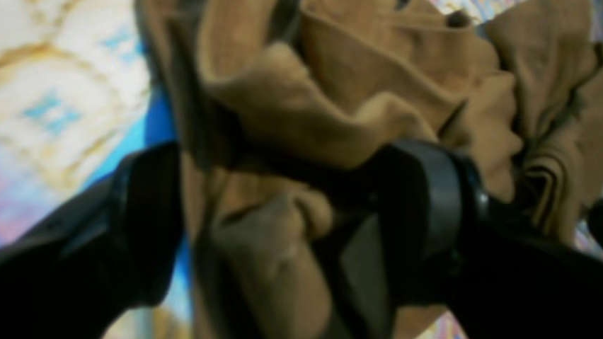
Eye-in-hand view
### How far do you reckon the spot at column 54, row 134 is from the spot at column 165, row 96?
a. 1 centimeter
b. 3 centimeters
b

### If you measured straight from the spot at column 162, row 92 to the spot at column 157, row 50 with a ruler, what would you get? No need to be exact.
1 centimeter

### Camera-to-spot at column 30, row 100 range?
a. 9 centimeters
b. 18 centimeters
a

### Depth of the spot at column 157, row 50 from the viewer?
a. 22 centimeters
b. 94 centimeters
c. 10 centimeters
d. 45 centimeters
c

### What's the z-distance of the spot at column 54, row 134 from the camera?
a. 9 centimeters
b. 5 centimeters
a

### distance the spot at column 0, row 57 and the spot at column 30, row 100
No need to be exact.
1 centimeter

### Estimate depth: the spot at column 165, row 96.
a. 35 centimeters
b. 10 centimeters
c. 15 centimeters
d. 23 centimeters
b

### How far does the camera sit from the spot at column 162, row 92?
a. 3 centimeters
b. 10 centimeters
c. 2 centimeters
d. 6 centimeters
b

